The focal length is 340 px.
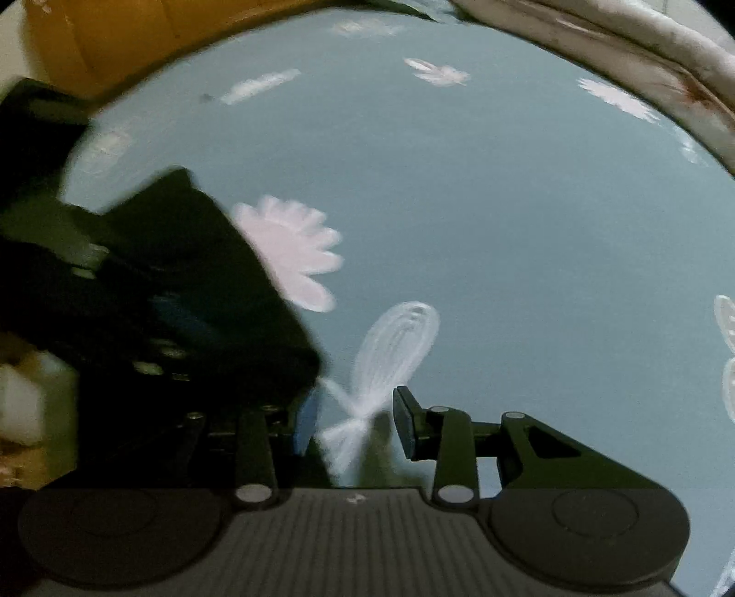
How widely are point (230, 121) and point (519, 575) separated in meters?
0.492

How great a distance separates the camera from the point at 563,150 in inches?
10.97

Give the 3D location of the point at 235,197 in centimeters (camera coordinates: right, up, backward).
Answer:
(-11.9, 11.1, -29.1)

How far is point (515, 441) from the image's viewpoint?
7.5cm

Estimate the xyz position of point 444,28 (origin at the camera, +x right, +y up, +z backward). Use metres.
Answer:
(0.174, 0.613, -0.522)

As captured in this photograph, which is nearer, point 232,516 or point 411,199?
point 232,516

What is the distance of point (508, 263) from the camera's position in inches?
8.68

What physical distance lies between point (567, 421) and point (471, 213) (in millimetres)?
165

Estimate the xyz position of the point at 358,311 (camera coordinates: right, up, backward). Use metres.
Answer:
(-0.003, 0.003, -0.217)

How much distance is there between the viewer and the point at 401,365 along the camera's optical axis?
196 mm

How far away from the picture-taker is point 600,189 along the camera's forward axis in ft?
0.815

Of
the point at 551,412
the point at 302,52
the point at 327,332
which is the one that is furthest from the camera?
the point at 302,52

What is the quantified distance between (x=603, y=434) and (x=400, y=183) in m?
0.241

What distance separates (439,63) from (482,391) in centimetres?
48.2

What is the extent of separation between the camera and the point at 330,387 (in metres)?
0.194

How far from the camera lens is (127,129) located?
0.457 metres

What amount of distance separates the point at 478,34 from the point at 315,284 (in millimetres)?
675

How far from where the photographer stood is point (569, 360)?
18.2 centimetres

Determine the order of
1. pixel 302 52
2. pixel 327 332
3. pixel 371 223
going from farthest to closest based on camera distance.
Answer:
pixel 302 52, pixel 371 223, pixel 327 332

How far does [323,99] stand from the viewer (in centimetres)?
36.9

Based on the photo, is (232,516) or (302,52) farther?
(302,52)

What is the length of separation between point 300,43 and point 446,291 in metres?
0.656
